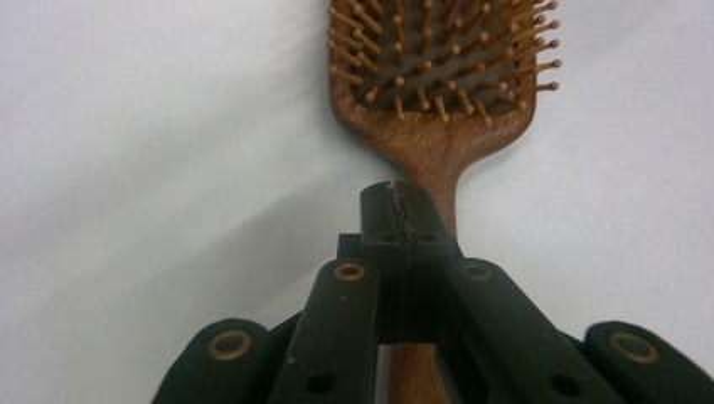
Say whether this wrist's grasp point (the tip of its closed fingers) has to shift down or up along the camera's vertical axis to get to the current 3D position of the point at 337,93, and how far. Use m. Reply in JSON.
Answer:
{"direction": "up", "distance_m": 0.044}

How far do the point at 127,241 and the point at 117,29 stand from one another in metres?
0.090

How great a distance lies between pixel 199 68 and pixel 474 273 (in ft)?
0.456

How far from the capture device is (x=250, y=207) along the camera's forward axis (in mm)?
146

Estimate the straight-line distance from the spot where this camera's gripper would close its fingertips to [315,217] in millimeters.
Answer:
43

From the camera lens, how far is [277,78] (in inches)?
6.05

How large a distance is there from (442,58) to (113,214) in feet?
0.447

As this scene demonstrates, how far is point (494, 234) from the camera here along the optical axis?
0.148 metres

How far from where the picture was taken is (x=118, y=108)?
0.149 m

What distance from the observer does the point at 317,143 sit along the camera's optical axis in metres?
0.151

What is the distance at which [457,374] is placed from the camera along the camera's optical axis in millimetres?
69

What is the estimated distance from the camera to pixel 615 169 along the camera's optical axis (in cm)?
15.4

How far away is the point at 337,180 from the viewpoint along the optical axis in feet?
0.488

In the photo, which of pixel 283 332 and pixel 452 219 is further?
pixel 452 219

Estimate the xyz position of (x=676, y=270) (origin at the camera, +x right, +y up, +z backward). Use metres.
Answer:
(0.133, -0.029, -0.150)

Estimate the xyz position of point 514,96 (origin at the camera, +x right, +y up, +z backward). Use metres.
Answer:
(0.054, 0.036, -0.124)

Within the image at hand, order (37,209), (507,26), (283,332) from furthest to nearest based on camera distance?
(37,209), (507,26), (283,332)

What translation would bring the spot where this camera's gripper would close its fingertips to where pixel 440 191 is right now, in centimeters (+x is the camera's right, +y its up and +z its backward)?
(1.8, 1.0, -1.0)

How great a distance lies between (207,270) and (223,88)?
7.5 centimetres

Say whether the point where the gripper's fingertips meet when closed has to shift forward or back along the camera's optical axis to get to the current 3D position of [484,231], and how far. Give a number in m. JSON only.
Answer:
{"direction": "forward", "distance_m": 0.036}

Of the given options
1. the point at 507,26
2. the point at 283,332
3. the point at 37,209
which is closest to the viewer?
the point at 283,332

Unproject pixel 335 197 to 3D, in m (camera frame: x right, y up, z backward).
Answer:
(-0.008, 0.001, -0.148)

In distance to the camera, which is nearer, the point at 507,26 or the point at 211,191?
the point at 507,26

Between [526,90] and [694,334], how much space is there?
123mm

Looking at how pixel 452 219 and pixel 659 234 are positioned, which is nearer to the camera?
pixel 452 219

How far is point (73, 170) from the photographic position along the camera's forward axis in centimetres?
14.5
